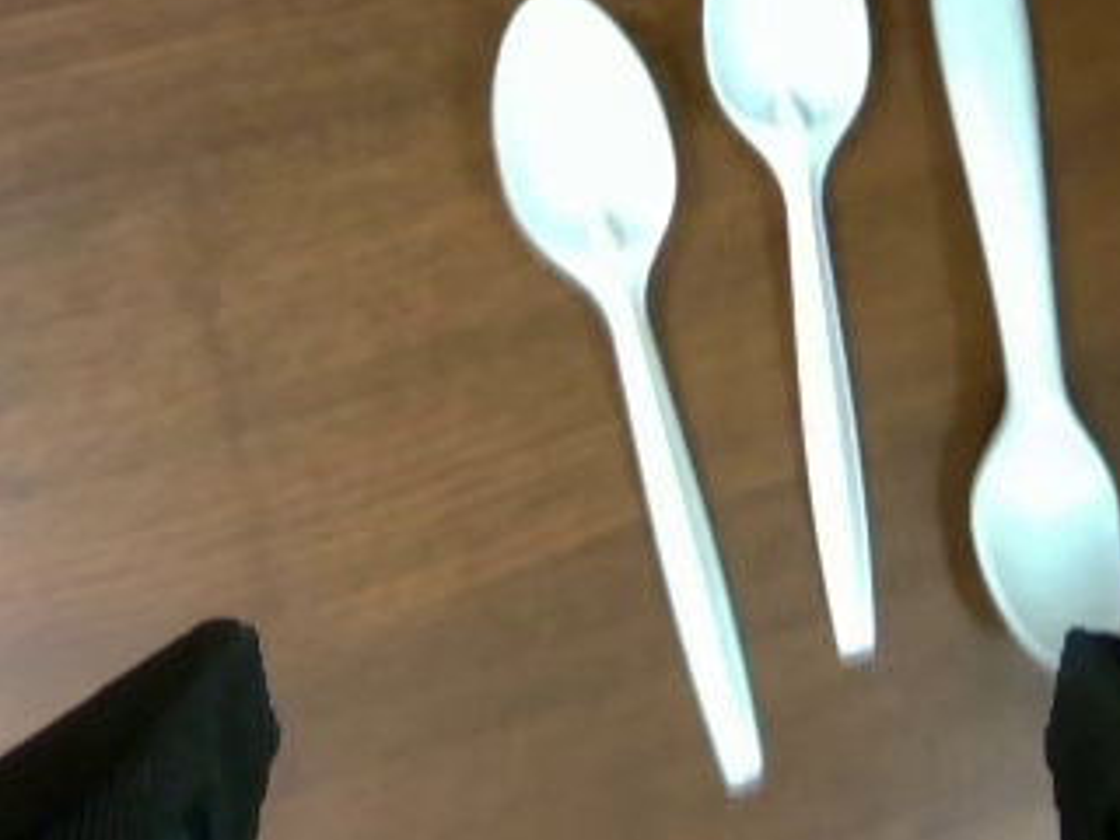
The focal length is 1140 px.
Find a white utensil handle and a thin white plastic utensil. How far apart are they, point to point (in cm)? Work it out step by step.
White utensil handle: pixel (663, 460), depth ≈ 23.9 cm
Thin white plastic utensil: pixel (579, 124), depth ≈ 24.0 cm
Offset across the image ≈ 7.3 cm
Depth offset = 24.0 − 23.9 = 0.1 cm
Distance = √(offset across the image² + depth offset²) = √(7.3² + 0.1²) = 7.3 cm
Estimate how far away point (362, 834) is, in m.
0.222
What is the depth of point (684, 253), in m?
0.250
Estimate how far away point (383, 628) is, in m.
0.229
